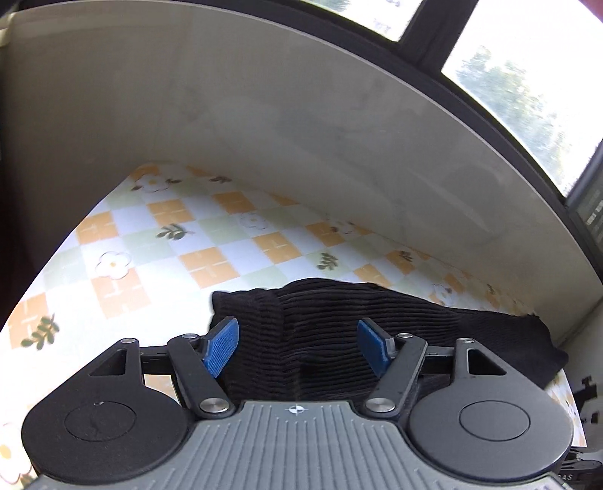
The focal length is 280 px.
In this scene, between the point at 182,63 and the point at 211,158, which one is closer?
the point at 182,63

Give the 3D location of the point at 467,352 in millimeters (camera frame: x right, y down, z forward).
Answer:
(57, 35, 81)

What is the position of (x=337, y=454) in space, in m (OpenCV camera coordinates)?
(0.007, 0.040, 0.044)

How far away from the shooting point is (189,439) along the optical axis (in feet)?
0.150

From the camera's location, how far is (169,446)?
42 millimetres

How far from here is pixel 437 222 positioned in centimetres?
50.9

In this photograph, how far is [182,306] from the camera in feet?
0.742

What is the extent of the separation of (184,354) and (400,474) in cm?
7.4

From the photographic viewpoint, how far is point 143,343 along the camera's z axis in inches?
7.25

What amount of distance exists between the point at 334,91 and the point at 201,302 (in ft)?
1.101

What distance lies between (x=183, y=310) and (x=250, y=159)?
11.83 inches

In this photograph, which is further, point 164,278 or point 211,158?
point 211,158

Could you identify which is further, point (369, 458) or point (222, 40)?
point (222, 40)

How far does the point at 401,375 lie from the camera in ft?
0.235

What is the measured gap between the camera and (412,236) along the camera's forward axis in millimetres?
526

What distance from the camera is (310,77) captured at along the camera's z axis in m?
0.345

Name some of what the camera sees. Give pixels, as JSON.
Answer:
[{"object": "checked tablecloth", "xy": [196, 241]}, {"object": "black ribbed pants", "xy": [339, 320]}, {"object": "pale marble-look wall", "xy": [302, 143]}]

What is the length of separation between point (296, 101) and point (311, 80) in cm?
4.0
